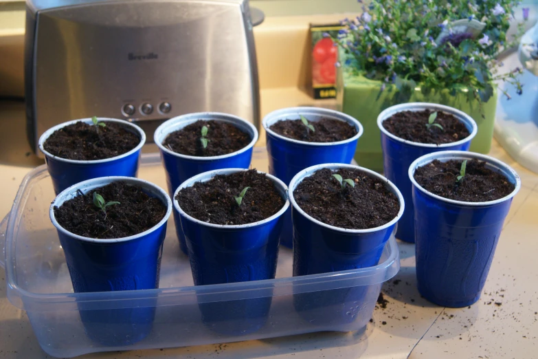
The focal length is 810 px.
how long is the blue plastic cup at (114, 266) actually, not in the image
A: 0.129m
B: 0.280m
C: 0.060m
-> A
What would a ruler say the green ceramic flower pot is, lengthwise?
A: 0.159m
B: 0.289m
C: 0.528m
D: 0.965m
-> A
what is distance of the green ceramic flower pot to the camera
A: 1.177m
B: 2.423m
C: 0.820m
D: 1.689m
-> C
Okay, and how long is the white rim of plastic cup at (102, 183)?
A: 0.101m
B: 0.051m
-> A
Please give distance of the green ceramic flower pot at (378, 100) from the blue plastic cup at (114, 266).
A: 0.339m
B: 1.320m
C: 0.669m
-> A
